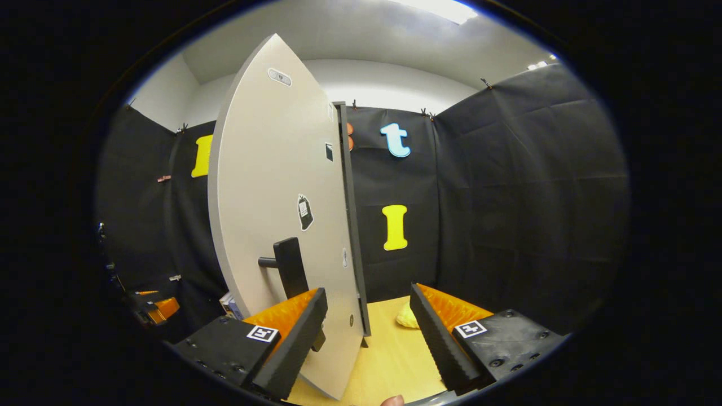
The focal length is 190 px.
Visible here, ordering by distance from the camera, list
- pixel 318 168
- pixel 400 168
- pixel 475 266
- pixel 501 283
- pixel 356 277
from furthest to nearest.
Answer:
pixel 400 168, pixel 475 266, pixel 501 283, pixel 356 277, pixel 318 168

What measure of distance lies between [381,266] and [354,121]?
3.122ft

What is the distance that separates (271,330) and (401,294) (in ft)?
3.826

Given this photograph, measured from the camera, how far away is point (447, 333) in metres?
0.065

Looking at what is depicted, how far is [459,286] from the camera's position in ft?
2.862

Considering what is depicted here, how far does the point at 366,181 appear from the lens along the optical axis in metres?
0.957

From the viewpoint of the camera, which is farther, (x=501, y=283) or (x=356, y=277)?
(x=501, y=283)

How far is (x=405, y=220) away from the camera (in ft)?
3.353

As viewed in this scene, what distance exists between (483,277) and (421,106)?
1302 millimetres

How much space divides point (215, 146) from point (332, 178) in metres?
0.254

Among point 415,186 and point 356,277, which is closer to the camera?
point 356,277

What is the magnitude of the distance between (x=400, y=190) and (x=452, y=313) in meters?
0.953

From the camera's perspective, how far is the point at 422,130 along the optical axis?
1039 mm

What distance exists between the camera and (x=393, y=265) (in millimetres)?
1019

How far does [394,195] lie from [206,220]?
40.41 inches

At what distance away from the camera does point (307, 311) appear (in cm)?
10.3

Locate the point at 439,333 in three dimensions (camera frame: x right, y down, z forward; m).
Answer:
(0.041, 0.076, 0.067)

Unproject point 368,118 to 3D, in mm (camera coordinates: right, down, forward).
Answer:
(33, -583, 934)

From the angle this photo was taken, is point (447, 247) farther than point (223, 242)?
Yes

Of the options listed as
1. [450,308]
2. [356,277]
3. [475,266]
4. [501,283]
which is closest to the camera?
[450,308]

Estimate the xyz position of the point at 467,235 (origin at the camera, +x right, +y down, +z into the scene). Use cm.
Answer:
(56.4, 17.3, 84.1)

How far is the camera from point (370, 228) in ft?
3.203

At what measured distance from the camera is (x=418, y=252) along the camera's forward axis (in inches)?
41.37
